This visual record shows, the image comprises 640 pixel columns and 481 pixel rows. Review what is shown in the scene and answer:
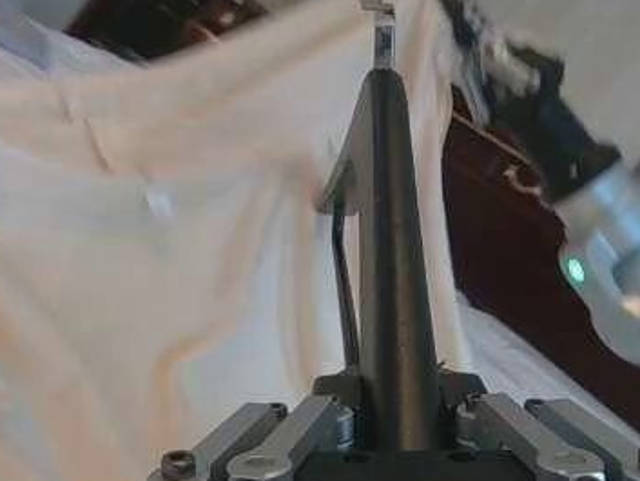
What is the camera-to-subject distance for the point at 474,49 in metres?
0.534

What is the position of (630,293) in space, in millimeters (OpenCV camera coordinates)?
(226, 38, 511)

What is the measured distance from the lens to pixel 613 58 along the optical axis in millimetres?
2134

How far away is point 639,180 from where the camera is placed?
20.27 inches

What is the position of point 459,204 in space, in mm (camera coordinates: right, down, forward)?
(439, -114, 2229)

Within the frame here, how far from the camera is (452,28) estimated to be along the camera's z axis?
1.758 feet

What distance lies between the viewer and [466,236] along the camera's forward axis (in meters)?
2.182

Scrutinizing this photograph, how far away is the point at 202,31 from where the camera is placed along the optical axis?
108.97 inches

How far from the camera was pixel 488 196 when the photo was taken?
217.7 centimetres

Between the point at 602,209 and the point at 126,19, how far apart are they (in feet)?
11.926

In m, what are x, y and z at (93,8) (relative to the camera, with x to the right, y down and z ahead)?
(-1.148, -1.181, 3.658)

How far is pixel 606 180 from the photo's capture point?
50.8cm

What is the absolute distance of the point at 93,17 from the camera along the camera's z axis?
366.7 cm
